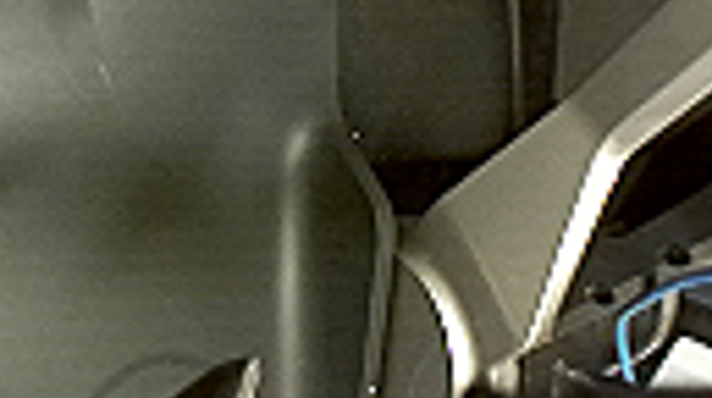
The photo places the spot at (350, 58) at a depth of 11.9 in.
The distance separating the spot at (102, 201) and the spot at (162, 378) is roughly 3.6 in.
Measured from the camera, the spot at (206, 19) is 8.5 in away.
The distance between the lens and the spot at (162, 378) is 9.0 in.
